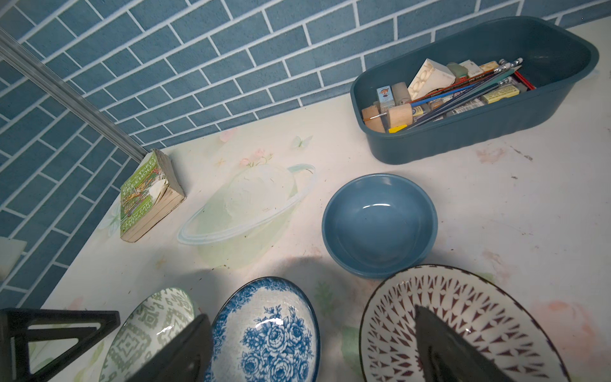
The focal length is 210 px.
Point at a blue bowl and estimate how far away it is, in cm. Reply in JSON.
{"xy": [380, 214], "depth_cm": 27.0}
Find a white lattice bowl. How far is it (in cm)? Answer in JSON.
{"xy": [465, 300], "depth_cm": 17.0}
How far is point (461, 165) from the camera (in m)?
0.272
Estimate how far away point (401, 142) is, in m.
0.270
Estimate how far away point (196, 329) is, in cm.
8.1
